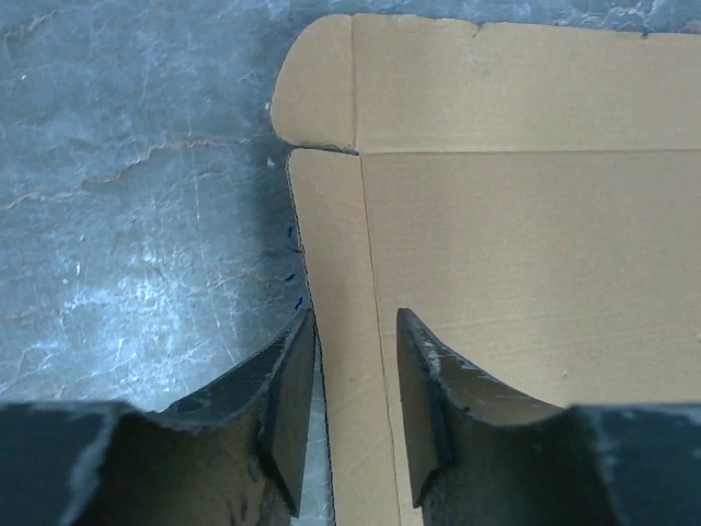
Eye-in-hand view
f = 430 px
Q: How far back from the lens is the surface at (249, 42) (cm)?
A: around 17.8 cm
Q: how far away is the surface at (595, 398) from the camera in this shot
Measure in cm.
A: around 22.3 cm
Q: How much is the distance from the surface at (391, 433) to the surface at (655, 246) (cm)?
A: around 17.2 cm
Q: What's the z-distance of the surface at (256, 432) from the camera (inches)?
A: around 2.5 in
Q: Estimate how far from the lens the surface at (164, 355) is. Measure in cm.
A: around 19.6 cm
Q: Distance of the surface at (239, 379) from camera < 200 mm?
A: yes
